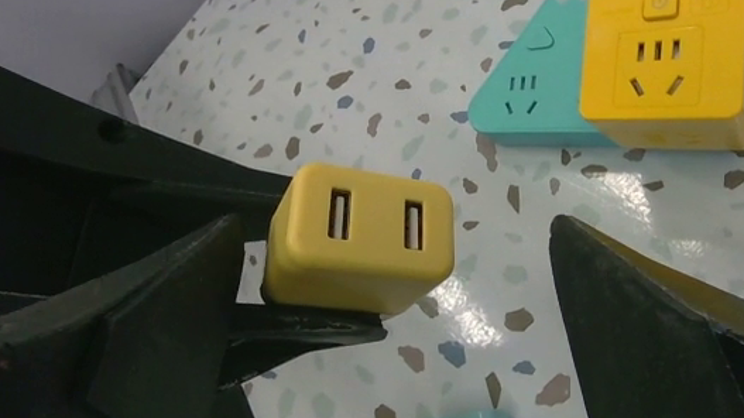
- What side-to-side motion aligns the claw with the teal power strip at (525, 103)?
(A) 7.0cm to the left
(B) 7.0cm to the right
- B
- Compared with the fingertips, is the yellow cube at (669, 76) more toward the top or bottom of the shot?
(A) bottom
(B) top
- B
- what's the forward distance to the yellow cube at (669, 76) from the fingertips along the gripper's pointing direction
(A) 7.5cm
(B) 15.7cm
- A
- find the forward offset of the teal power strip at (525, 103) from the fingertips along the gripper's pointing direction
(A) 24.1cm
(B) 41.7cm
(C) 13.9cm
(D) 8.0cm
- C
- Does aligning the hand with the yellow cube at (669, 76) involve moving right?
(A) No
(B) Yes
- B
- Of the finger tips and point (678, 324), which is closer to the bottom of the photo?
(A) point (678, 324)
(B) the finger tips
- A
